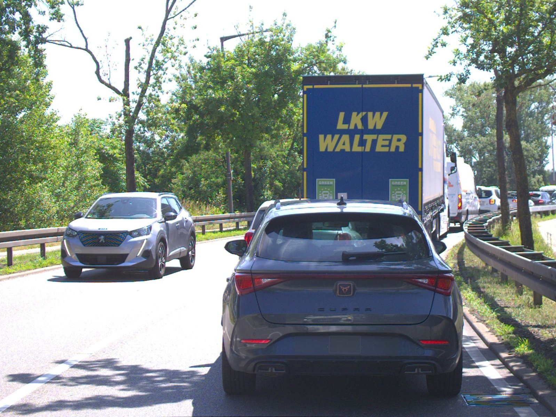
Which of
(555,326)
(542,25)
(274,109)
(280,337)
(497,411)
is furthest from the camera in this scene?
(274,109)

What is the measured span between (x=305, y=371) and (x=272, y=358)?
0.23 metres

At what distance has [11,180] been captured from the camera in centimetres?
3713

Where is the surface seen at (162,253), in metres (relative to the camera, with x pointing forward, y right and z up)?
(21.33, -2.07, -0.81)

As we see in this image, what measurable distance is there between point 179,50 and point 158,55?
1050 millimetres

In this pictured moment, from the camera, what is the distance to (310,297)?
25.7ft

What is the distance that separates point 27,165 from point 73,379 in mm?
28378

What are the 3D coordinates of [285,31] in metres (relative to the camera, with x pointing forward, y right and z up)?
(45.47, 0.29, 6.70)

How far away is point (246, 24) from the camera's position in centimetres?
4743

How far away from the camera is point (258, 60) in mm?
47087

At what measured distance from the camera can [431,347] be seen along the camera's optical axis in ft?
24.4

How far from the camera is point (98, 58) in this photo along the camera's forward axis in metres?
34.3

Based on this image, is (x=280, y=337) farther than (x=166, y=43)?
No

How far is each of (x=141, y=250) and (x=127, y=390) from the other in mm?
12129

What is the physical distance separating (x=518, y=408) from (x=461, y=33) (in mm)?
15817

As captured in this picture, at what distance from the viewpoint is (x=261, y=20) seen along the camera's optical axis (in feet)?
156

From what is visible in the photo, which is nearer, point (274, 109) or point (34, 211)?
point (34, 211)

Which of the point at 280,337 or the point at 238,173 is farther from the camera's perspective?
the point at 238,173

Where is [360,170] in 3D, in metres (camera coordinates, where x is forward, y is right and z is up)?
(25.23, 1.74, 0.80)

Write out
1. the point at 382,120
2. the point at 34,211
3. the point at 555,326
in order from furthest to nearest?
the point at 34,211
the point at 382,120
the point at 555,326

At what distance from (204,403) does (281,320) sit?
123 cm

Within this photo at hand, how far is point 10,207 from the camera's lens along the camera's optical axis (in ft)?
120

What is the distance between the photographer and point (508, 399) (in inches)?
342
